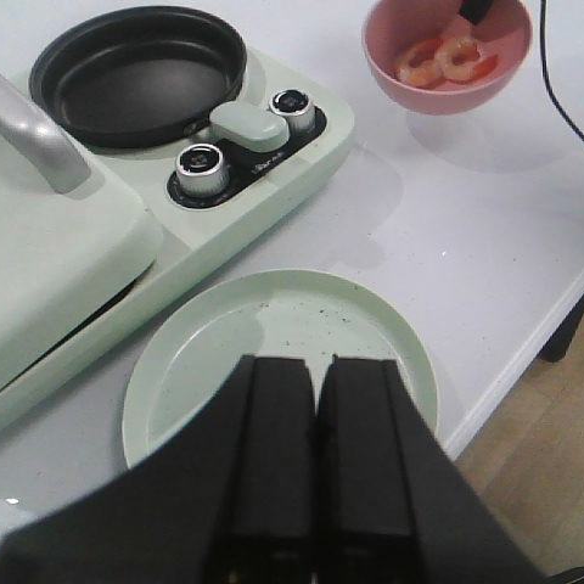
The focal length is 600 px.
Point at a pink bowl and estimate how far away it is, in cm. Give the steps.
Pixel: (398, 23)
Edge pixels: (366, 57), (524, 57)
Size in pixels = 524 - 366 = 158 px
Real size ≈ 12.2 cm
Depth = focal length · real size / size in pixels = 600 · 12.2 / 158 = 46.3 cm
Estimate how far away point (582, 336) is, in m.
1.279
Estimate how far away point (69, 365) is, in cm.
34.5
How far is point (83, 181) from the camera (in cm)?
34.1
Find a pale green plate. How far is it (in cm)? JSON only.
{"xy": [307, 315], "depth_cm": 40.6}
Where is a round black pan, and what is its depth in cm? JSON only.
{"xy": [136, 78], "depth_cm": 49.5}
